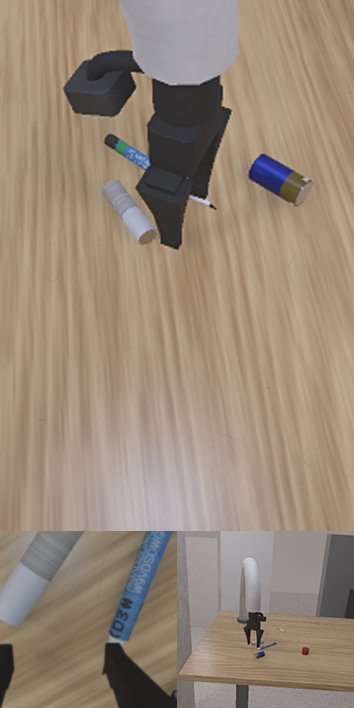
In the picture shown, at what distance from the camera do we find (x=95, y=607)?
0.430 feet

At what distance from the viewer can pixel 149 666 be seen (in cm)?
15.0

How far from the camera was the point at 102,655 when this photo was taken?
142mm

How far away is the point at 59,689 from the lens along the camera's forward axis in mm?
146
